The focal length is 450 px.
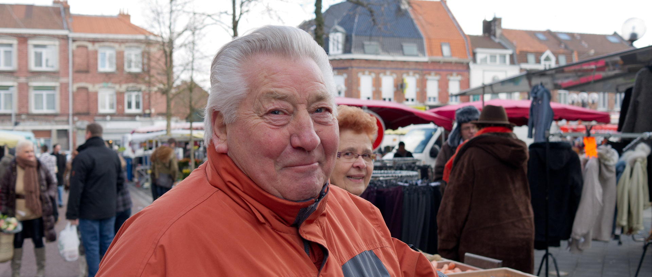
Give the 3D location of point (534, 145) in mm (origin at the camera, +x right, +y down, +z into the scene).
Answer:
(2462, 88, 5316)

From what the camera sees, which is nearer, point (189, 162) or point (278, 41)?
point (278, 41)

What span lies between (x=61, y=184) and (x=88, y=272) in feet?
29.2

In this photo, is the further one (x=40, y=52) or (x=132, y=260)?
(x=40, y=52)

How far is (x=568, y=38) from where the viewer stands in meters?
43.8

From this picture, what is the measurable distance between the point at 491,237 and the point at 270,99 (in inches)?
116

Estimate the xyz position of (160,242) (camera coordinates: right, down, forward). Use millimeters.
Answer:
(-385, 244, 1051)

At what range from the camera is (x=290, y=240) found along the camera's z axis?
1.21 metres

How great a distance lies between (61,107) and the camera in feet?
111

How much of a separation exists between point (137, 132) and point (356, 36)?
17747 mm

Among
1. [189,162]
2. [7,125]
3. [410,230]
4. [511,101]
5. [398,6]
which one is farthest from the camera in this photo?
[7,125]

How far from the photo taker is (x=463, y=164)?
12.3 feet

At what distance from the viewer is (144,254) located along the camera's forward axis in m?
1.04

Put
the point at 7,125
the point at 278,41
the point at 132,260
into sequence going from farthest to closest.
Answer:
the point at 7,125 → the point at 278,41 → the point at 132,260

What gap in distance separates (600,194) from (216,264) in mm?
5978

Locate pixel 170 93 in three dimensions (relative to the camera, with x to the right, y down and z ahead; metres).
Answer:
(-6.61, -1.93, 19.14)

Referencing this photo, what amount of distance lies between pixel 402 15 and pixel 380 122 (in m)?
5.12

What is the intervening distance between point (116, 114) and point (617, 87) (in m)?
34.4

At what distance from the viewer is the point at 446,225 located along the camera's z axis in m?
3.70

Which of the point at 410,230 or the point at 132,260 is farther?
the point at 410,230

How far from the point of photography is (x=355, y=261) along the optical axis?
1.40 metres

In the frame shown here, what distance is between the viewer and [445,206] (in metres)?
3.75

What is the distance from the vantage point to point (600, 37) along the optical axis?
149 feet
